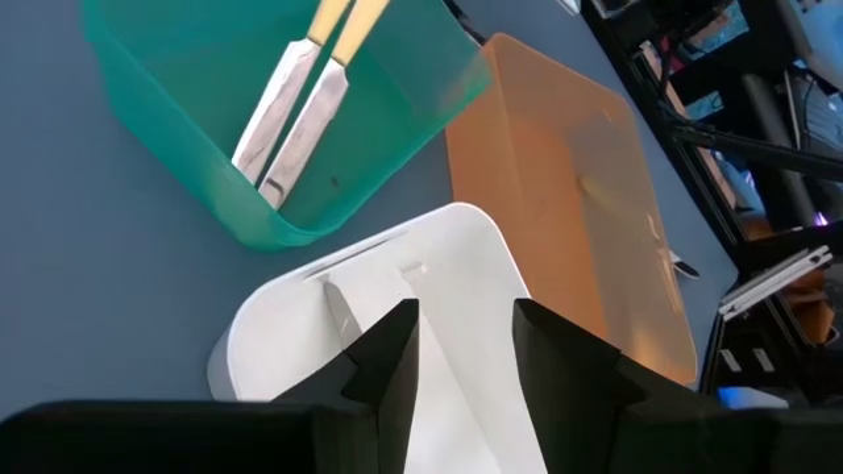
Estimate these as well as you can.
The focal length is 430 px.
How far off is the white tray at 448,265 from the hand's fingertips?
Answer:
12.5 cm
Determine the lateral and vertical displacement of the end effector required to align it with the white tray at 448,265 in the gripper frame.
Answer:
right 0.2 cm and down 3.7 cm
